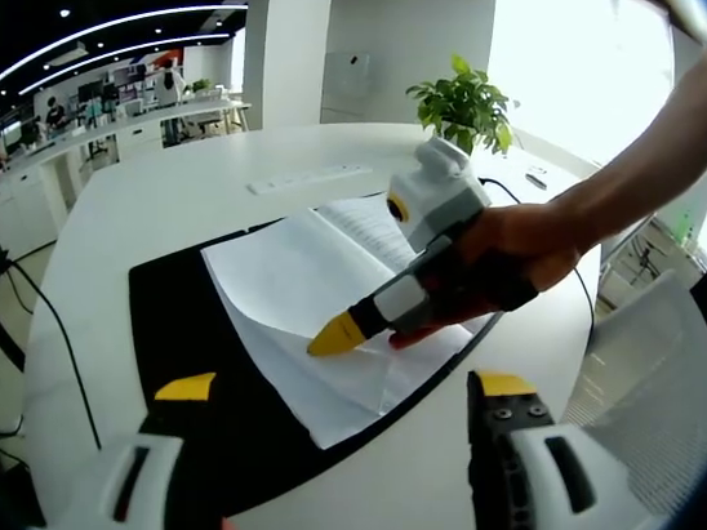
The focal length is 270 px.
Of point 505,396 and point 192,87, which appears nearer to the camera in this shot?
point 505,396

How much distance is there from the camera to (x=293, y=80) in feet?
7.633

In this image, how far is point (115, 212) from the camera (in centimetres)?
38.4

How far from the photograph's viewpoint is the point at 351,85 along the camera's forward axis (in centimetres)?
281.7

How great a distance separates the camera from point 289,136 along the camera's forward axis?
2.873 feet

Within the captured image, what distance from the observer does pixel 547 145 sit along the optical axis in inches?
66.50

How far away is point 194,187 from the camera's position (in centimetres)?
48.1

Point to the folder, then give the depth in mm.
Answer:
[186, 319], 238 mm

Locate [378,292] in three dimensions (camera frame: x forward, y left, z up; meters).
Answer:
(0.184, -0.017, -0.018)

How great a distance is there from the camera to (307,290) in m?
0.289

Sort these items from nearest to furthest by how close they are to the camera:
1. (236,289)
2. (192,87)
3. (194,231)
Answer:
(236,289) → (194,231) → (192,87)

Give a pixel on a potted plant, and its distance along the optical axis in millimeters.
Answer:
[462,106], 722 millimeters

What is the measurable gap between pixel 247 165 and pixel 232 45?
7088 millimetres

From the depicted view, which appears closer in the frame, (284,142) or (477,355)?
(477,355)

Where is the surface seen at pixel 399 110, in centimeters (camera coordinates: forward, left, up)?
(262.8, -52.0, 170.1)

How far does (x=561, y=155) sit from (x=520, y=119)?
0.495 metres

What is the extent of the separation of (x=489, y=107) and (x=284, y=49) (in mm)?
2395

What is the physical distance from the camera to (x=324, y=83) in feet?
10.008

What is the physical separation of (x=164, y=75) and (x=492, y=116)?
14.816 ft
